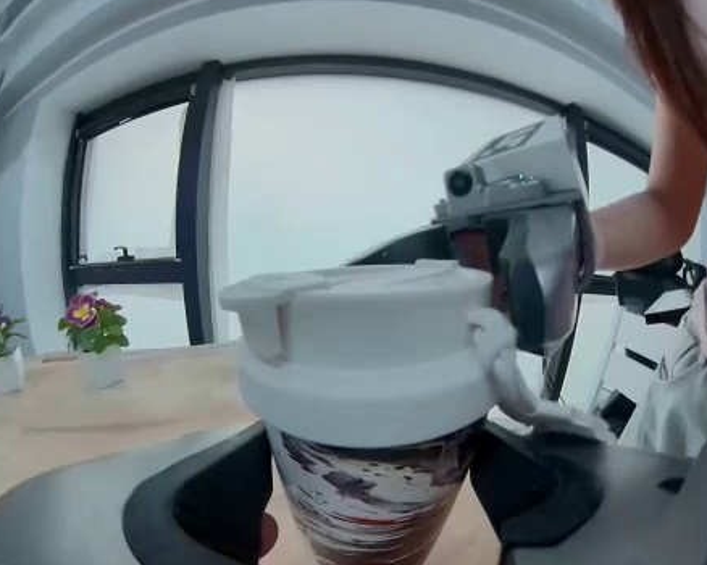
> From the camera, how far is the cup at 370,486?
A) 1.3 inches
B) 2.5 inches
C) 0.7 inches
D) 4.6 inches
B)
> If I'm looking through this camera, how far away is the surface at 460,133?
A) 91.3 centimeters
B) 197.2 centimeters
A)
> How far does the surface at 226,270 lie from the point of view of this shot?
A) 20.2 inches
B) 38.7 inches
B)
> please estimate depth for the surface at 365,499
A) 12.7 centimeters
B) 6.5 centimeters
B)
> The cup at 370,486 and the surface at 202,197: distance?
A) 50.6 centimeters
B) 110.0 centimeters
B)
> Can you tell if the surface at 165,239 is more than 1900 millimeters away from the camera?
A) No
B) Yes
A)
